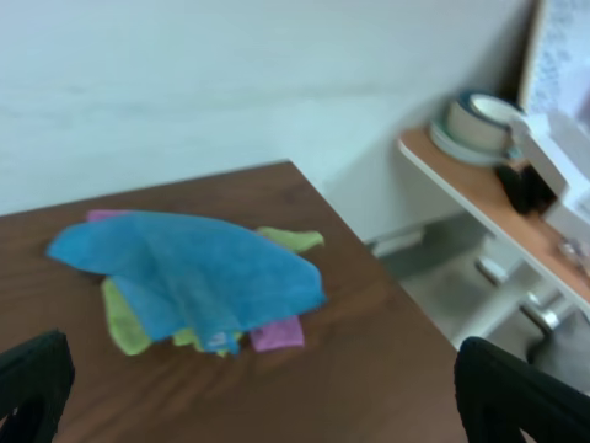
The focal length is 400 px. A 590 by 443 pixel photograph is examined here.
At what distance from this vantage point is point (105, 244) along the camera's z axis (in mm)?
504

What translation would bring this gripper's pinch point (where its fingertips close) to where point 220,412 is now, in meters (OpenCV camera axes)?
(-0.072, 0.172, 0.330)

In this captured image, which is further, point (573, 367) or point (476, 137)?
point (573, 367)

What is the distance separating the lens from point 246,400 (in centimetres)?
44.0

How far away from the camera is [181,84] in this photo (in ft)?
1.828

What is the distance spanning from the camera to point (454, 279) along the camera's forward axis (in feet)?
6.042

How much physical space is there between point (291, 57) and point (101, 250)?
408mm

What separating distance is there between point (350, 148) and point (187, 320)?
58.1 cm

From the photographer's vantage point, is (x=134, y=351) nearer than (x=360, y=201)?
Yes

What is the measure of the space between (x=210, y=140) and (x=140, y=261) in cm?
26.3

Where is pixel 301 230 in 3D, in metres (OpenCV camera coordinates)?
(0.010, 0.015, 0.653)

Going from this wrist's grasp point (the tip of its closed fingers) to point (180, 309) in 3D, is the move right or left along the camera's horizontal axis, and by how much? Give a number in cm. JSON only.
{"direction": "left", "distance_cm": 11.8}

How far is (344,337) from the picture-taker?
20.94 inches

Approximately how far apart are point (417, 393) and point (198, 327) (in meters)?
0.283

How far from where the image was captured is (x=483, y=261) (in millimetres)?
1940

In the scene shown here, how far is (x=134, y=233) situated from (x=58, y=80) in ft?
0.683

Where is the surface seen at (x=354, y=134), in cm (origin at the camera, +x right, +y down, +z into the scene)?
(12.4, -18.3, 85.6)

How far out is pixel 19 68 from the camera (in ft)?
1.398

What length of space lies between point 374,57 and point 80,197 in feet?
1.830

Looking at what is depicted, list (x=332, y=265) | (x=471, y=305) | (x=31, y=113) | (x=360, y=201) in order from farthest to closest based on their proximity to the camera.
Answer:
(x=471, y=305)
(x=360, y=201)
(x=332, y=265)
(x=31, y=113)

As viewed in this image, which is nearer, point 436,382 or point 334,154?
point 436,382

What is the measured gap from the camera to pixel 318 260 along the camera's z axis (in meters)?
0.616

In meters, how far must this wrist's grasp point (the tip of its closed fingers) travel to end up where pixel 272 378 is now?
0.401

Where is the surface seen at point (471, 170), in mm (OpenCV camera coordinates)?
(378, -110, 893)

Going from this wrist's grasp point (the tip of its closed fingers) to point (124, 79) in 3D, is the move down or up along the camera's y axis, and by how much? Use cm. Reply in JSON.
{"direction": "up", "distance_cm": 22.2}

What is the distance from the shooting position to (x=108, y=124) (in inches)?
21.07

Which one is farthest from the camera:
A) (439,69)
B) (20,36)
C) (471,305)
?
(471,305)
